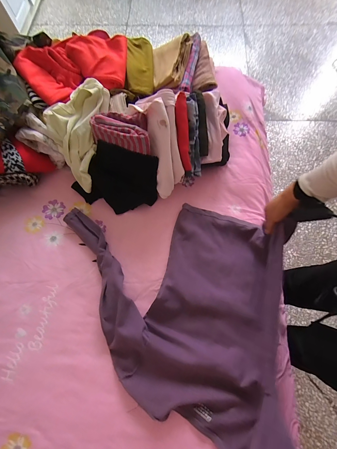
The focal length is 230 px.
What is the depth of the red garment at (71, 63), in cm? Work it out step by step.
Edges: (15, 69), (127, 43)
Real size ≈ 37.8 cm
Size in the image = sqrt((127 - 15)^2 + (69 - 43)^2) = 115 px
Depth = focal length * real size / size in the image = 230 * 37.8 / 115 = 75.6 cm
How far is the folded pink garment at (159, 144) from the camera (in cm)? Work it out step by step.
Edges: (139, 100), (173, 189)
Real size ≈ 28.1 cm
Size in the image = sqrt((173 - 139)^2 + (189 - 100)^2) = 95 px
Depth = focal length * real size / size in the image = 230 * 28.1 / 95 = 68.0 cm
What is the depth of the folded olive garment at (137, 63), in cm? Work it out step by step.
Edges: (139, 37), (139, 95)
Real size ≈ 20.6 cm
Size in the image = 95 - 37 = 58 px
Depth = focal length * real size / size in the image = 230 * 20.6 / 58 = 81.7 cm
